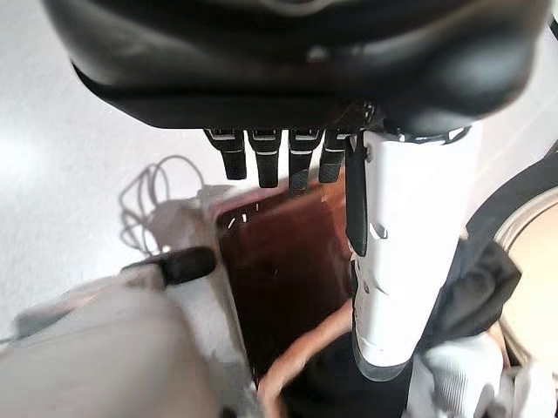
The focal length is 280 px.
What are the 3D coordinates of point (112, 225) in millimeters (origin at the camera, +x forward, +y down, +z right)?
(498, 36, -306)

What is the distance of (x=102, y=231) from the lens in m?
0.491

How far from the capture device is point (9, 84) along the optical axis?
1.576 ft

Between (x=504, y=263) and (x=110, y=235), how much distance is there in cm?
55.5

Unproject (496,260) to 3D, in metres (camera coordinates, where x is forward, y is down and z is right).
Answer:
(0.232, 0.046, 0.174)

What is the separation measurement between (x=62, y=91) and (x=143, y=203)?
0.812ft

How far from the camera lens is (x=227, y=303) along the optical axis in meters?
0.544

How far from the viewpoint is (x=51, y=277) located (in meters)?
0.458

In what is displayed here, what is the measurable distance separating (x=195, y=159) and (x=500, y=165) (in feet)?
3.096

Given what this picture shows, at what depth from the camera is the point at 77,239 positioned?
47.7 cm

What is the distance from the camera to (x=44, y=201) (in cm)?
47.0

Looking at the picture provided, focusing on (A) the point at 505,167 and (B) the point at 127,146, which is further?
(A) the point at 505,167

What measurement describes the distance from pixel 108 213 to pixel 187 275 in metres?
0.178

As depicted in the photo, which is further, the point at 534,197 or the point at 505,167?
the point at 505,167

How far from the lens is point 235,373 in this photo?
20.85 inches

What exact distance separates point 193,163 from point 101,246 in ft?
0.721

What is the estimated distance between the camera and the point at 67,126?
0.500m

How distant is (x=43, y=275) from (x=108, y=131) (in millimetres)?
268

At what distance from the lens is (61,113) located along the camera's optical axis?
1.642 ft

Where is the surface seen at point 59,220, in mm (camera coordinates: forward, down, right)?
(473, 27, -380)
